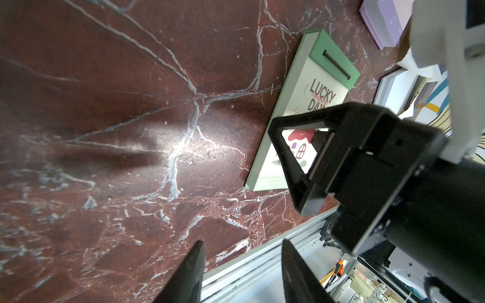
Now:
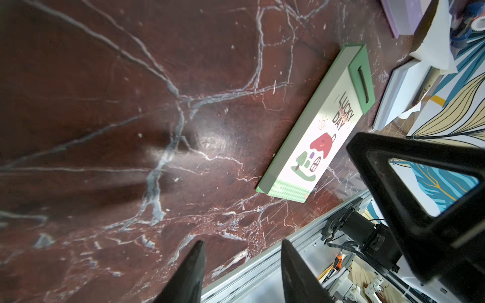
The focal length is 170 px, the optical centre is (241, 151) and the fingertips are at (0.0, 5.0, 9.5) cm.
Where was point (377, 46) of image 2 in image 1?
[363, 56]
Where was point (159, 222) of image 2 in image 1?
[174, 199]
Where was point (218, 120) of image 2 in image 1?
[225, 114]
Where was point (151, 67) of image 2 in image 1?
[177, 70]
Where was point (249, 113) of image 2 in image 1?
[250, 110]
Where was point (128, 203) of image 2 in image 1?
[152, 179]
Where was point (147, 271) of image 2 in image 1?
[161, 244]
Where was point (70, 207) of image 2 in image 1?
[111, 177]
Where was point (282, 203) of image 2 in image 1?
[280, 196]
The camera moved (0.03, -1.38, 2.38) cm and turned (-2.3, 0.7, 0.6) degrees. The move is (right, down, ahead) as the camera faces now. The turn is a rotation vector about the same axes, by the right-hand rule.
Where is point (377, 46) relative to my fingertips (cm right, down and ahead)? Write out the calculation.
Same point in image 1: (363, 56)
Lens distortion: small
Corrected for the turn = (363, 56) rotated by (2.3, -0.7, -0.6) degrees = (362, 46)
Shift in x = 362 - 377 = -15 px
Pixels from centre = 362 - 241 = 121 px
Depth = (focal length * move right - pixels from centre * move ahead) / shift = (170 * 0.03 - 121 * 2.38) / (-15) = (5.1 - 287.98) / (-15) = -282.88 / (-15) = 18.9 cm
Right of the camera: about 15.1 cm
Down from the camera: about -10.9 cm
Offset = (right, down, depth) - fingertips = (15.1, -10.9, 18.9) - (0.0, 5.0, 9.5) = (15.1, -15.9, 9.4) cm
Between the fingers? no
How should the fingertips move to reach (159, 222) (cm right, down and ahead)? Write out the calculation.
Same point in image 1: (174, 199)
Lens distortion: small
Corrected for the turn = (174, 199) rotated by (2.3, -0.7, -0.6) degrees = (173, 193)
Shift in y = 193 - 222 = -29 px
Pixels from centre = 193 - 151 = 42 px
Depth = (focal length * move down - pixels from centre * move ahead) / shift = (170 * (-1.38) - 42 * 2.38) / (-29) = (-234.6 - 99.96) / (-29) = -334.56 / (-29) = 11.5 cm
Right of the camera: about -5.6 cm
Down from the camera: about 4.6 cm
Offset = (right, down, depth) - fingertips = (-5.6, 4.6, 11.5) - (0.0, 5.0, 9.5) = (-5.6, -0.4, 2.0) cm
Between the fingers? no
